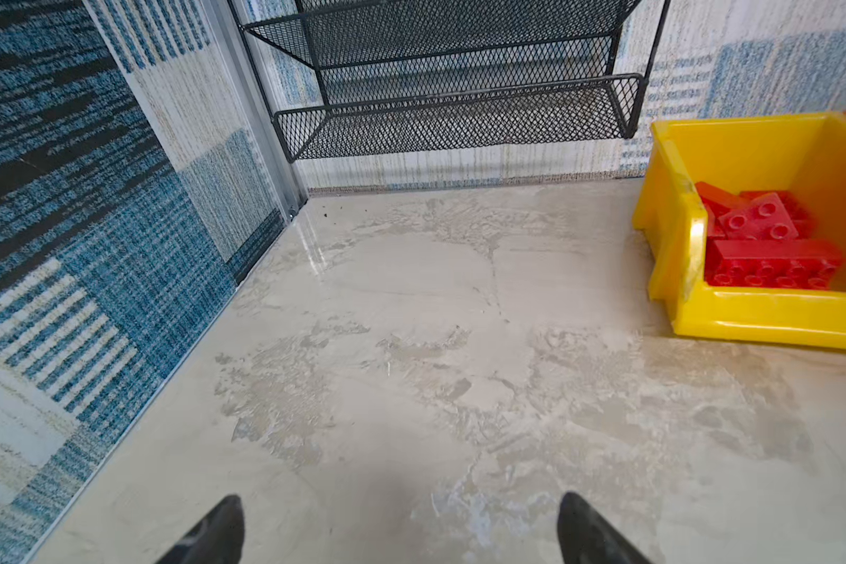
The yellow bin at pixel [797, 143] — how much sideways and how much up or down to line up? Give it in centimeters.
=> 30.8 cm to the right and 6.9 cm up
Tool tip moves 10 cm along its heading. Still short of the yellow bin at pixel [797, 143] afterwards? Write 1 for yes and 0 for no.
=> 1
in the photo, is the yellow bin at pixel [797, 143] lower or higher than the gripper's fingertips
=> higher
